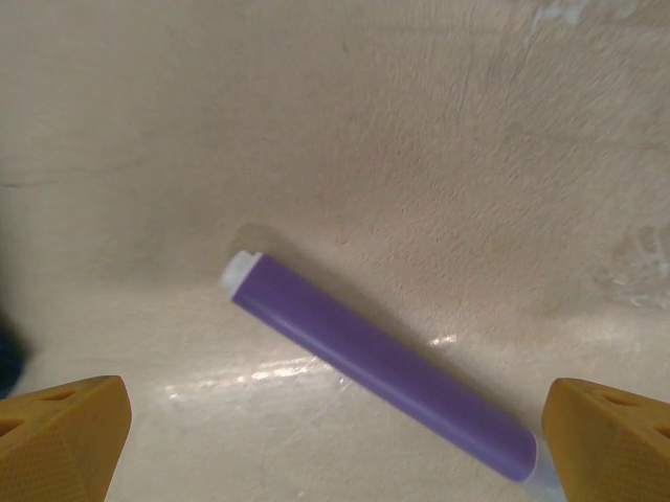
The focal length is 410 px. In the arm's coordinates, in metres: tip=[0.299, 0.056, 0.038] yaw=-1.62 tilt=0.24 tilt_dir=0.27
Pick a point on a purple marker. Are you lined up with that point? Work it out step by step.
Purple marker: pixel (382, 366)
Going straight down, the gripper lands at: (339, 366)
Gap right in the picture ≈ 0.011 m
Gap up in the picture ≈ 0.000 m
Picture right, in the arm's axes = (cos(yaw), sin(yaw)) = (cos(-1.62), sin(-1.62)) = (-0.049, -0.999)
Picture up, in the arm's axes = (-sin(yaw), cos(yaw)) = (0.999, -0.049)
Move = gap right × picture right + gap up × picture up = 0.011 × (-0.049, -0.999) + 0.000 × (0.999, -0.049) = (-0.001, -0.011) m
New position = tip + move = (0.299, 0.056) + (-0.001, -0.011) = (0.298, 0.045) m
Length of the move = √((-0.001)² + (-0.011)²) = 0.011 m
Lined up (within 0.02 m)? 0.011 < 0.02, so yes
